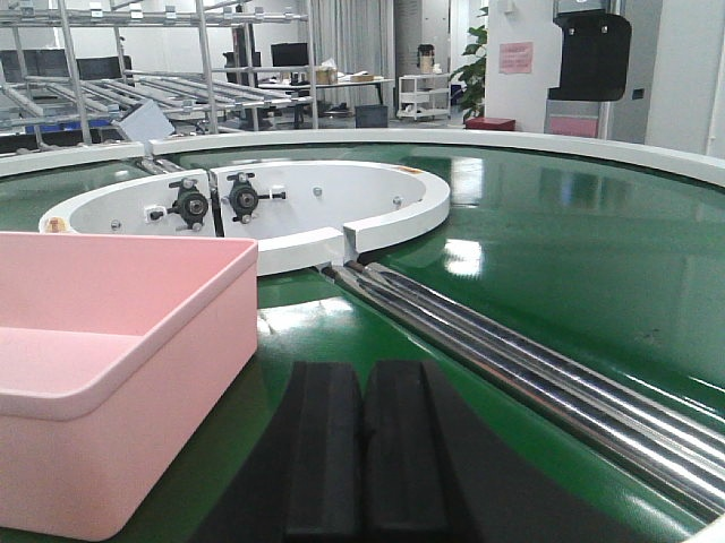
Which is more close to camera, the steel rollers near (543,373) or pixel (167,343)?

pixel (167,343)

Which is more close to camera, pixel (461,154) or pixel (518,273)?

pixel (518,273)

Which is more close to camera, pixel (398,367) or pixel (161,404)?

pixel (398,367)

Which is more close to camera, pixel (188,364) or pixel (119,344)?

pixel (188,364)

